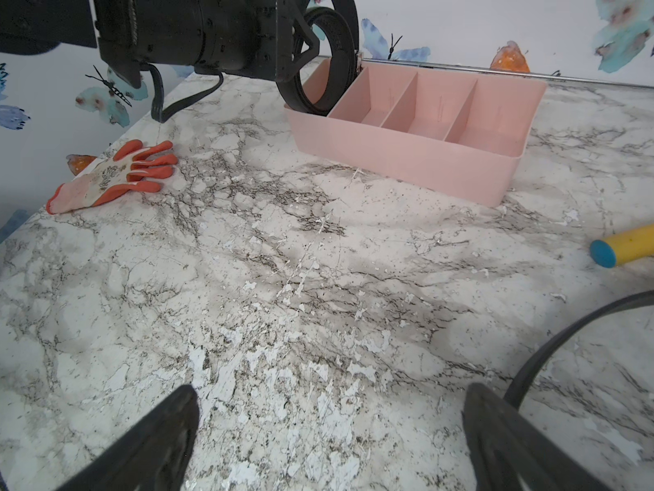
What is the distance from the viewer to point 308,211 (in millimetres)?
363

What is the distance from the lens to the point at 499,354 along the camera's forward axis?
0.24 m

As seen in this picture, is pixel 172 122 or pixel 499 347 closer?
pixel 499 347

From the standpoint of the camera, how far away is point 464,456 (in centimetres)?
21.2

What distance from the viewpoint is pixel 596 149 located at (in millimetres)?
322

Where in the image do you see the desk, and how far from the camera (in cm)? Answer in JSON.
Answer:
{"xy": [268, 276], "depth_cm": 32.5}

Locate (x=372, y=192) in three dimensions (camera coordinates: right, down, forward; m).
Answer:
(0.059, -0.064, 0.356)

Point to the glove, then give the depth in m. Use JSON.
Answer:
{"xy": [106, 183], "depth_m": 0.453}

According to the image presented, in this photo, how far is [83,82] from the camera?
1.744 ft

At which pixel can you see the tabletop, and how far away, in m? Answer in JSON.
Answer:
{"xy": [268, 319], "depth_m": 0.298}

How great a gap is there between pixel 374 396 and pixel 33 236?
593mm

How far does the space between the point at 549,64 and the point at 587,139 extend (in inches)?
6.29

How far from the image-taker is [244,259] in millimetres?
345

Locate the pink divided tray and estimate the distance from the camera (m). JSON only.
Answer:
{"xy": [408, 157], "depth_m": 0.318}

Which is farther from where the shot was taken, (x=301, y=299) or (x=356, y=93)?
(x=356, y=93)

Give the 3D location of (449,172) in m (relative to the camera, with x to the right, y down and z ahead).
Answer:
(0.134, -0.075, 0.301)

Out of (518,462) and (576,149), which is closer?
(518,462)

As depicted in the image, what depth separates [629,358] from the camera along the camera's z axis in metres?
0.22

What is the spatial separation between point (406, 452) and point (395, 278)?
0.463 ft

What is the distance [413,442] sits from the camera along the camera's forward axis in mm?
222

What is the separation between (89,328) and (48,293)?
112mm
